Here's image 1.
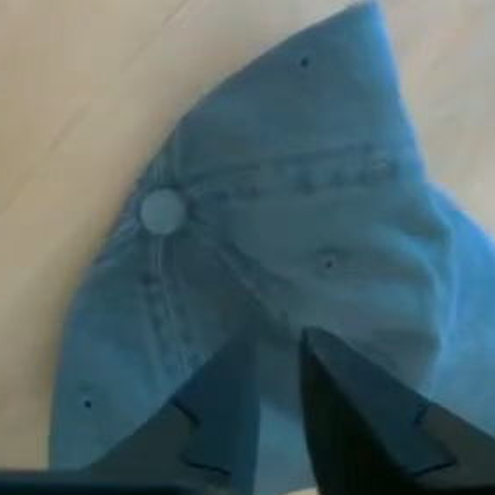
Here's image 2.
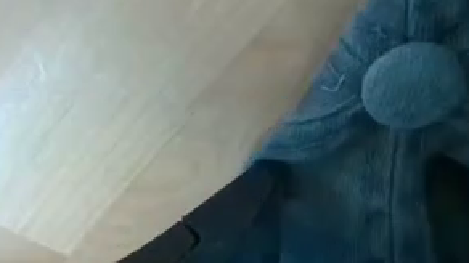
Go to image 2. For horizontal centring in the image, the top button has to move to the left.
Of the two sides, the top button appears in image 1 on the left.
